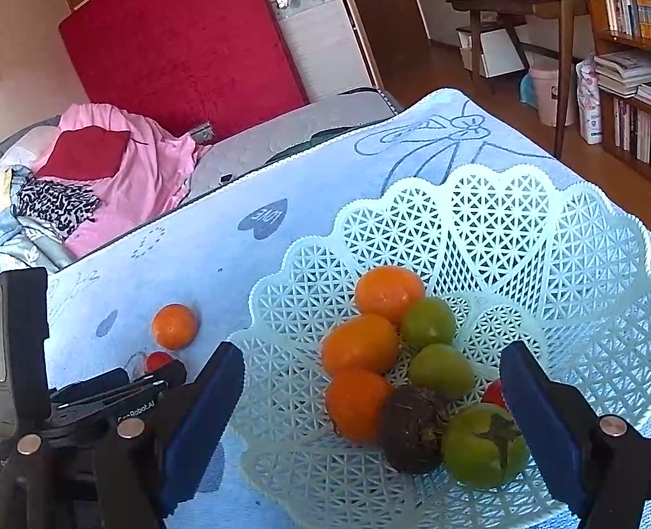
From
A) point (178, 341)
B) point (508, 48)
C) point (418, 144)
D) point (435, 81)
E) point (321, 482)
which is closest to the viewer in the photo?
point (321, 482)

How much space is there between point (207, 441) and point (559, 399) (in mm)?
85

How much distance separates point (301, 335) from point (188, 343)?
0.124 meters

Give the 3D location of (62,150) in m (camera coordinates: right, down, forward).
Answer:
(-1.333, -0.536, 1.582)

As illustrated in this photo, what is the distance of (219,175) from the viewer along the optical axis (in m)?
1.757

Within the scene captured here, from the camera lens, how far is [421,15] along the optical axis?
4.505m

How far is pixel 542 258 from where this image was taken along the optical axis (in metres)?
0.199

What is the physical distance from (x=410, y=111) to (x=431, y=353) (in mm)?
433

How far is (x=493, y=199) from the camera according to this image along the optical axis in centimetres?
22.4

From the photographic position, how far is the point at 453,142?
387 millimetres

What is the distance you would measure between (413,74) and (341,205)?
3.689m

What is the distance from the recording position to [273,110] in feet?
9.517

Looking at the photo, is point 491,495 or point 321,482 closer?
point 491,495

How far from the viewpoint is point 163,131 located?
215.9 centimetres

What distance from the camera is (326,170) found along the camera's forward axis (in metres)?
0.459

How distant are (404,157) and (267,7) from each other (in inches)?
110.37

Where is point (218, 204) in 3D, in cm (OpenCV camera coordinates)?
(-14.8, -8.1, 52.5)

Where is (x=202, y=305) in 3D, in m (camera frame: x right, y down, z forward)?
(-0.113, 0.038, 0.345)

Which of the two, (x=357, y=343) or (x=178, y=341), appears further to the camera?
(x=178, y=341)

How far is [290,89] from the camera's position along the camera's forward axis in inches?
111.45

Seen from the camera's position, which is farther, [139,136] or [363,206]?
[139,136]

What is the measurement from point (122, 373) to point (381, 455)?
23.7 cm

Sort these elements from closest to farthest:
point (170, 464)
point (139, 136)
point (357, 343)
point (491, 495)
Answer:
1. point (170, 464)
2. point (491, 495)
3. point (357, 343)
4. point (139, 136)
